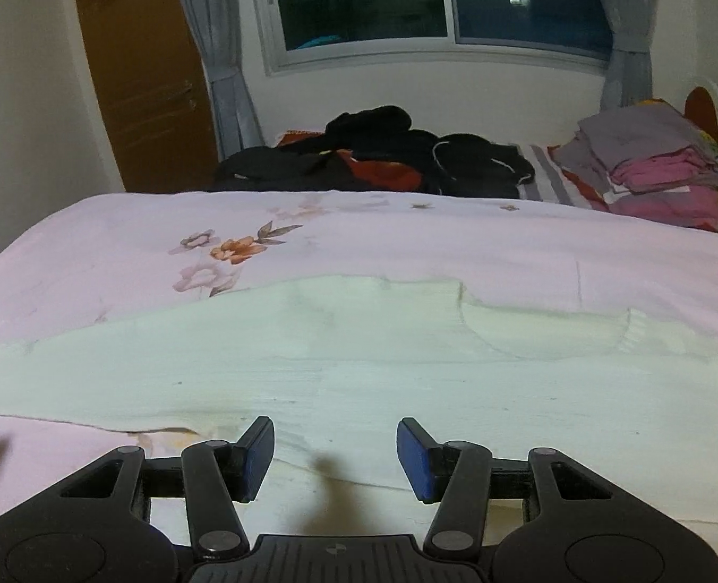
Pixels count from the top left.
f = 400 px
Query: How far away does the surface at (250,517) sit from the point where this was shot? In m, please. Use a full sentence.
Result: In this image, the depth of the surface at (250,517) is roughly 0.17 meters.
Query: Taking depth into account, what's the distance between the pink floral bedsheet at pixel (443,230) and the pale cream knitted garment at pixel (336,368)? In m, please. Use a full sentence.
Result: The pink floral bedsheet at pixel (443,230) and the pale cream knitted garment at pixel (336,368) are 0.20 meters apart.
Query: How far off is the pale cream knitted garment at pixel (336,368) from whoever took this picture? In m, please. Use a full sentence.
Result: The distance between the lens and the pale cream knitted garment at pixel (336,368) is 0.25 meters.
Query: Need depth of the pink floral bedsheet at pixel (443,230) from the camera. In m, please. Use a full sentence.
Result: The camera is separated from the pink floral bedsheet at pixel (443,230) by 0.38 meters.
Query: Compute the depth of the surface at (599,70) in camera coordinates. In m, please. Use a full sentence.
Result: The image puts the surface at (599,70) at a depth of 1.35 meters.
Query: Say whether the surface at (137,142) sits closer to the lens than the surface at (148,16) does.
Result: no
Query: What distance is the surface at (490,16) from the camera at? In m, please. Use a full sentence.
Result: The surface at (490,16) sits 1.39 meters from the camera.
